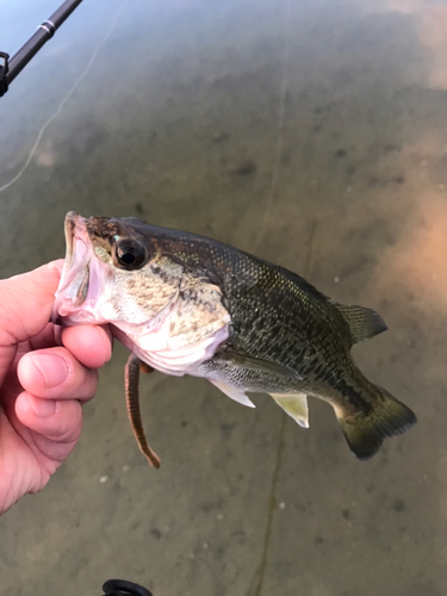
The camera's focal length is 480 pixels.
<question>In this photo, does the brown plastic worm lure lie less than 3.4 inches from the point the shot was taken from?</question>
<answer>No.</answer>
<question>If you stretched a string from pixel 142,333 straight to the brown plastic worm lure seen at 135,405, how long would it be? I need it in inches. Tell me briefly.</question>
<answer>Straight line: 2.1 inches.</answer>
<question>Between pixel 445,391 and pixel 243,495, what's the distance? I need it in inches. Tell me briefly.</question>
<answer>About 5.6 inches apart.</answer>
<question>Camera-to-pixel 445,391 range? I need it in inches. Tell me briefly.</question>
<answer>12.0 inches, roughly.</answer>
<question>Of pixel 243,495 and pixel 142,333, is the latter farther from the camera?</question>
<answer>No.</answer>
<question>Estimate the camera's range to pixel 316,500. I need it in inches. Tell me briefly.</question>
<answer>11.3 inches or so.</answer>
